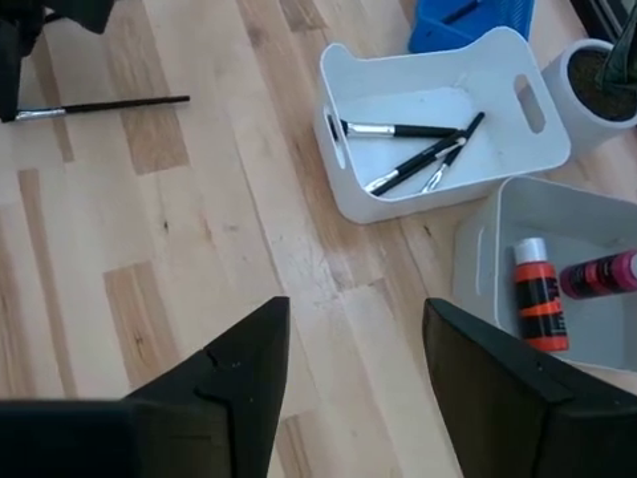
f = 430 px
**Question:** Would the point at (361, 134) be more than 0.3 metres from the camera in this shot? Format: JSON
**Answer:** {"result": true}

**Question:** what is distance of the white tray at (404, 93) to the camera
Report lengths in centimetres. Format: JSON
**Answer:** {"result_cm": 43.5}

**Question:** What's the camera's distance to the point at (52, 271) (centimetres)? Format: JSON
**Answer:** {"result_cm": 33.1}

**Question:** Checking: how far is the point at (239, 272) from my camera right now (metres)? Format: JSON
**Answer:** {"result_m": 0.359}

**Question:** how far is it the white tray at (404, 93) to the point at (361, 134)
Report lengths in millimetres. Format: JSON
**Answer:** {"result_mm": 73}

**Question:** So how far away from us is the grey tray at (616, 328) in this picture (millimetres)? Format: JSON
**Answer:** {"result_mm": 411}

